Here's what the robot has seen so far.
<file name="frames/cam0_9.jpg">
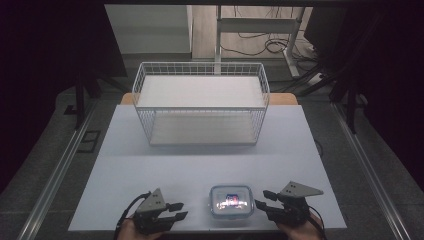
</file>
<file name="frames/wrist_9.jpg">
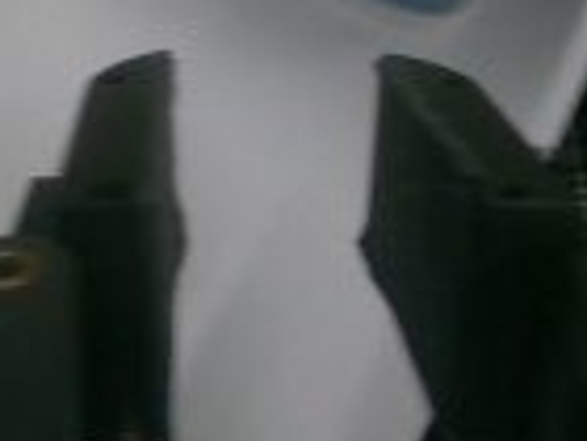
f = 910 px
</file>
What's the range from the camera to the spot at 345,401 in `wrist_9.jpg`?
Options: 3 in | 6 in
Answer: 6 in
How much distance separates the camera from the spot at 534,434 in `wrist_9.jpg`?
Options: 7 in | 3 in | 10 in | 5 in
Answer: 3 in
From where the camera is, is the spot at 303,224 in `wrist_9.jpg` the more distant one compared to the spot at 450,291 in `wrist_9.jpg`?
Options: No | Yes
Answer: Yes
